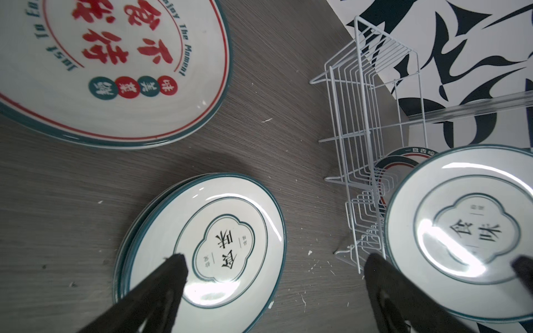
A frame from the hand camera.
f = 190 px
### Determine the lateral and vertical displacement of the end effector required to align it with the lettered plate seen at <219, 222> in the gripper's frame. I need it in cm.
6 cm to the left; 6 cm down

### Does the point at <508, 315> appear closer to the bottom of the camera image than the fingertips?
yes

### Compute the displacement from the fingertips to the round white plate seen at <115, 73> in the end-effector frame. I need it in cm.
13 cm to the left; 8 cm up; 11 cm forward

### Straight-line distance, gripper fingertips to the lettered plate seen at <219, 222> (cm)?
~13 cm

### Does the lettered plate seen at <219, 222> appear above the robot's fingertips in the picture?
yes

